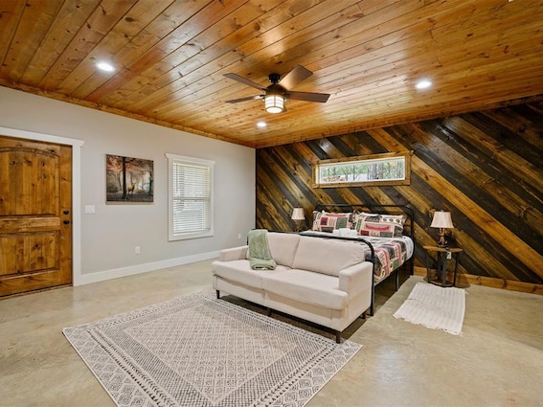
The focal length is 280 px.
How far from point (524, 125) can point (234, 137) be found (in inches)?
196

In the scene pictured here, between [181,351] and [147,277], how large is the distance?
2585 millimetres

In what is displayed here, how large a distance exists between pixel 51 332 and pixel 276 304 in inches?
83.7

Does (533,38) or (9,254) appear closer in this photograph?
(533,38)

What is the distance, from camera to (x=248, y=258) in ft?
12.0

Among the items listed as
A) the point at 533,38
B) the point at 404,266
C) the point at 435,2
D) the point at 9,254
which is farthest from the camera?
the point at 404,266

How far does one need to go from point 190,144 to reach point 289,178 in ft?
7.55

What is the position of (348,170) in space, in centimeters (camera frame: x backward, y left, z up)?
(-554, -155, 66)

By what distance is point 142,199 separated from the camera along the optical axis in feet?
15.7

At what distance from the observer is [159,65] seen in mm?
2957

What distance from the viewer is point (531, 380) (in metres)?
1.88

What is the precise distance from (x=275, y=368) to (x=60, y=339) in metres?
1.96

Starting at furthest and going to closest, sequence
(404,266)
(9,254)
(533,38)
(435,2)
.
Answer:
(404,266) > (9,254) > (533,38) > (435,2)

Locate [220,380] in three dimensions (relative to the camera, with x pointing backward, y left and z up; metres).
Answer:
(-1.89, 0.35, -1.21)

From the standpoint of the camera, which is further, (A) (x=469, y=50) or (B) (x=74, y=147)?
(B) (x=74, y=147)

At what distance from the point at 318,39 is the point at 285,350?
2679 mm

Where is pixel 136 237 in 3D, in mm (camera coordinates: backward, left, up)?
(-4748, 2311, -591)

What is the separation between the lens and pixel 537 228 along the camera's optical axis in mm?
3702

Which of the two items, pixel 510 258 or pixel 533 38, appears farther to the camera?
pixel 510 258

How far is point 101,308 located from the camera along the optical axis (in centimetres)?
319

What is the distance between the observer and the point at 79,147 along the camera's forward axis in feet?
13.3

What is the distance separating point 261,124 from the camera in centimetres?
506

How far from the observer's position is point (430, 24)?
221 centimetres
